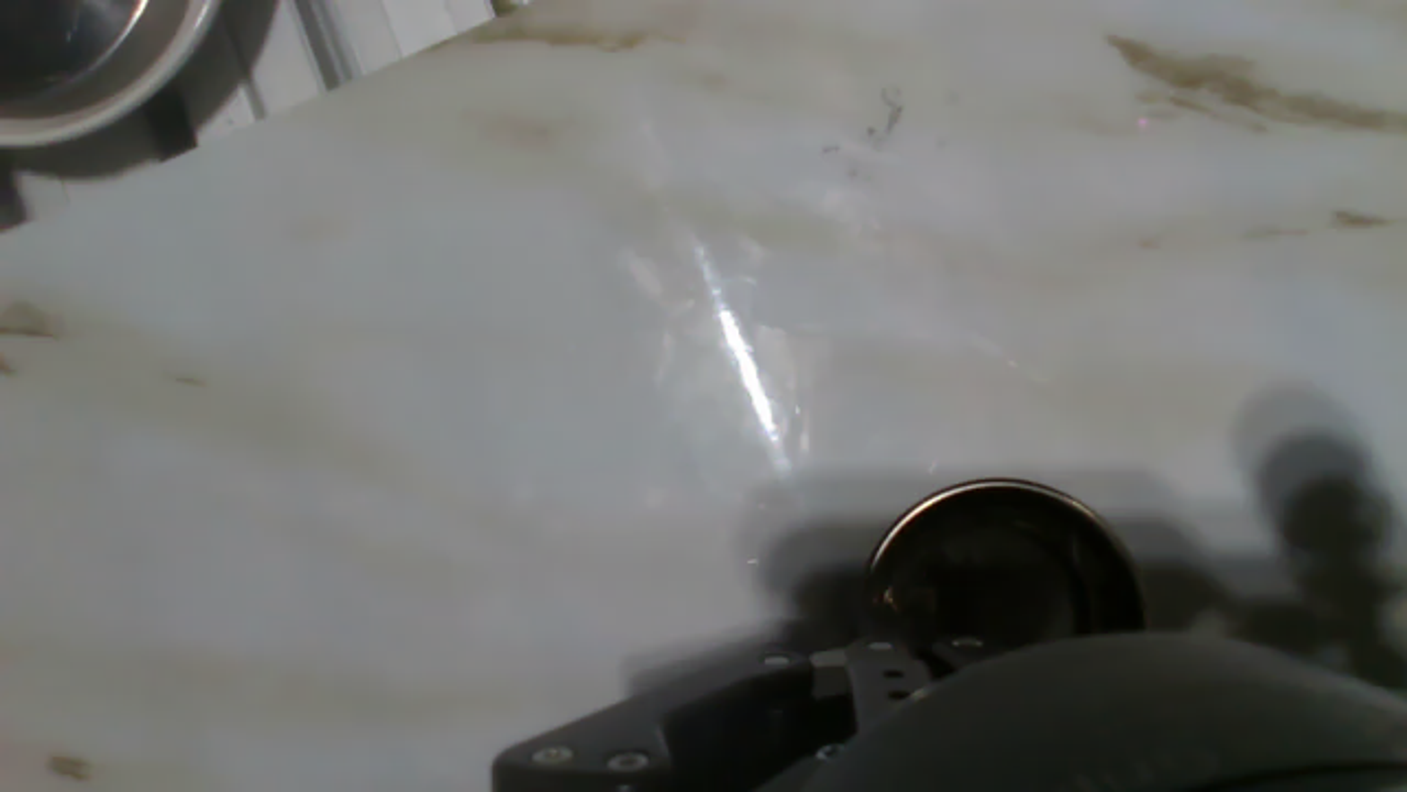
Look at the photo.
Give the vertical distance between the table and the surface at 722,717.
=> ~9.6 centimeters
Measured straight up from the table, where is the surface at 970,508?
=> ~1.5 centimeters
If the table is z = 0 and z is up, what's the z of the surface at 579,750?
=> ~11.0 centimeters
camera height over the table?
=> ~22.4 centimeters
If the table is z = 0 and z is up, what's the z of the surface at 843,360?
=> ~0.0 centimeters
